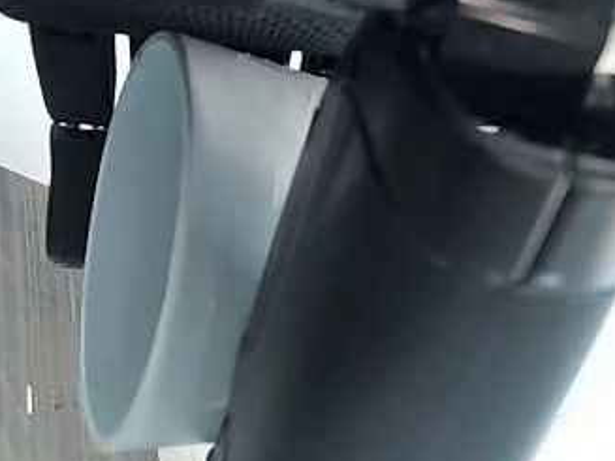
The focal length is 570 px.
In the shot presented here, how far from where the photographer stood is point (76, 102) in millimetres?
148

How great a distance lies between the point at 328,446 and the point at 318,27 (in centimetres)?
6.7

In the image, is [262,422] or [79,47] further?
[79,47]

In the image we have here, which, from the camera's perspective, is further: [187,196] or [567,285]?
[187,196]

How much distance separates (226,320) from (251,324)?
14 millimetres

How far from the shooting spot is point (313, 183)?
0.07 meters

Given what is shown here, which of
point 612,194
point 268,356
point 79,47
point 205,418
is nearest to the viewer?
point 612,194

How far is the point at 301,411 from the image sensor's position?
0.239 ft

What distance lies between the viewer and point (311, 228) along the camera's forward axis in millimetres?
66

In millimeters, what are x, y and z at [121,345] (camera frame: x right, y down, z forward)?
(-47, 29, 143)

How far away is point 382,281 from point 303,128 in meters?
0.05

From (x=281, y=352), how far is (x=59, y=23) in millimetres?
83

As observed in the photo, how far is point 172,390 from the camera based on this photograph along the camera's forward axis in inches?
3.71

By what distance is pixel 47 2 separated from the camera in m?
0.08

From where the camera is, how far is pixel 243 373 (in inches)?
3.21

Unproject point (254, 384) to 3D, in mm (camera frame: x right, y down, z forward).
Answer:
(-7, 21, 78)

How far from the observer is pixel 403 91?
55mm

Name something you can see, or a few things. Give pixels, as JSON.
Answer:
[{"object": "pale grey cup", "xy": [179, 247]}]
